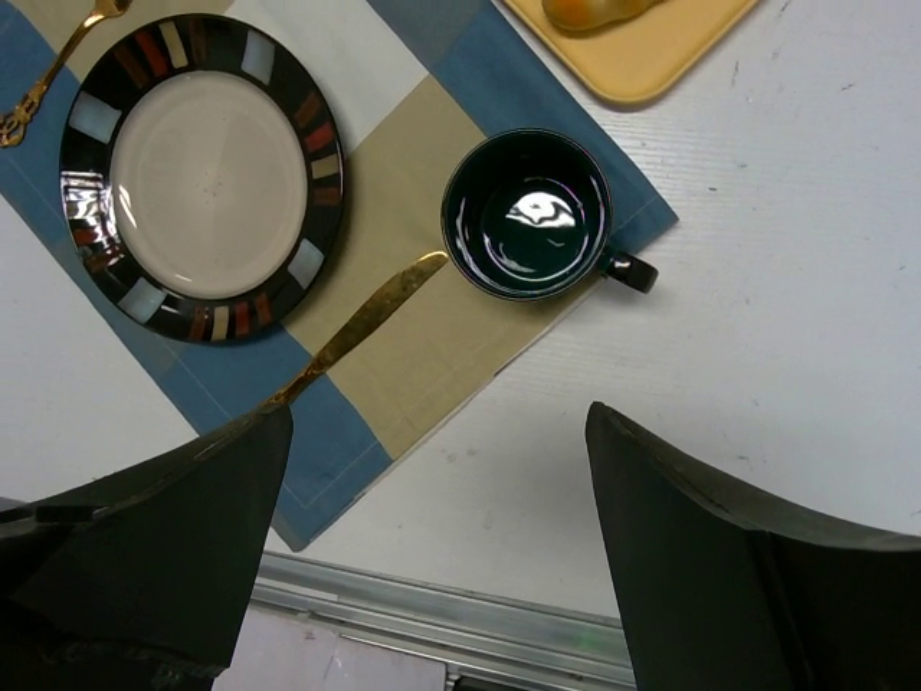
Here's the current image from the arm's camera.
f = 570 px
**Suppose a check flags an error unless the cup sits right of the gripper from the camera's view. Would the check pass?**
yes

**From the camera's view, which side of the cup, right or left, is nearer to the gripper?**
left

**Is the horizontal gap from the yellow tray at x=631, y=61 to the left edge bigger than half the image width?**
yes

